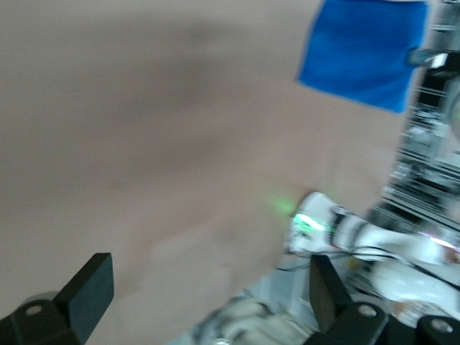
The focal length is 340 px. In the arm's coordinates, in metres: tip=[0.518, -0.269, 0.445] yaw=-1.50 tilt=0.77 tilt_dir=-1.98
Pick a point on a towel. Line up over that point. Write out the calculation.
Towel: pixel (379, 66)
Spot straight below the gripper: (18, 98)
Offset right in the image ≈ 0.376 m
Offset up in the image ≈ 0.037 m
Image right, in the arm's axes = (cos(yaw), sin(yaw)) = (cos(-1.50), sin(-1.50)) = (0.071, -0.997)
Image up, in the arm's axes = (-sin(yaw), cos(yaw)) = (0.997, 0.071)
Move = offset right × image right + offset up × image up = 0.376 × (0.071, -0.997) + 0.037 × (0.997, 0.071) = (0.064, -0.372) m
New position = tip + move = (0.518, -0.269) + (0.064, -0.372) = (0.582, -0.641) m
Distance to move = √(0.064² + (-0.372)²) = 0.377 m
Lined up to begin with (within 0.02 m)? 0.377 ≥ 0.02, so no
